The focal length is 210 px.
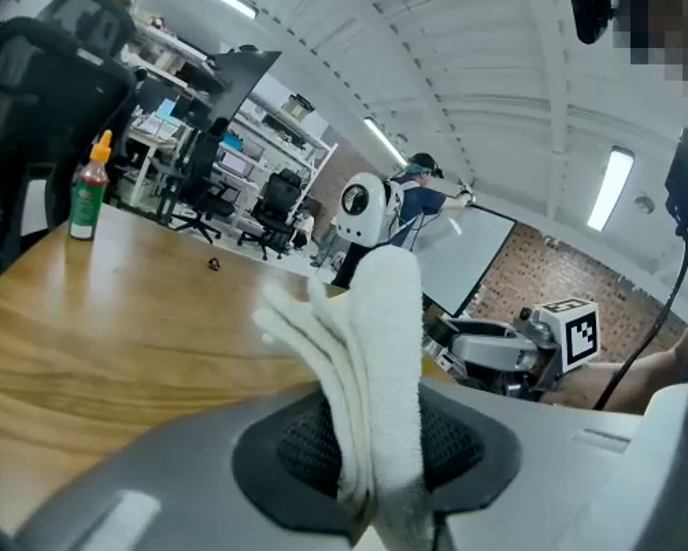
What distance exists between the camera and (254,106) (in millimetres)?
2783

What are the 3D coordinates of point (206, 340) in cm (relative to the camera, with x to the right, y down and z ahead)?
(-20.9, 9.5, 28.2)

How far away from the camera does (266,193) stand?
277.5 centimetres

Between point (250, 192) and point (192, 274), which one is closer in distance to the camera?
point (192, 274)

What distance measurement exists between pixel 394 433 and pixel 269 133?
367.8 centimetres

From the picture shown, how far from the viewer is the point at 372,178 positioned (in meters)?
1.065

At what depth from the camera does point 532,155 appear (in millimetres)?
1706

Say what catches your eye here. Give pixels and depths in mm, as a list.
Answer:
- folded white cloth (383, 381): 83 mm

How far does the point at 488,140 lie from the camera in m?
2.080

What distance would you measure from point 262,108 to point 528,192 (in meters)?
4.379

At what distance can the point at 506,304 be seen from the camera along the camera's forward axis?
234.5 centimetres

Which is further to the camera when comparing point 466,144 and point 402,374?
point 466,144

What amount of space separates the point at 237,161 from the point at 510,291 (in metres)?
4.211

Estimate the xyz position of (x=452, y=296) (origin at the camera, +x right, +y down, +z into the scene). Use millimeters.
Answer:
(844, 166, 1463)

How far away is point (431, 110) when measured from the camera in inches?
83.35

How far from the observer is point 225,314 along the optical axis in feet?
1.168

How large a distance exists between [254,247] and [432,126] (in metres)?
3.077

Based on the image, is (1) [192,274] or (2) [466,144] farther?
(2) [466,144]
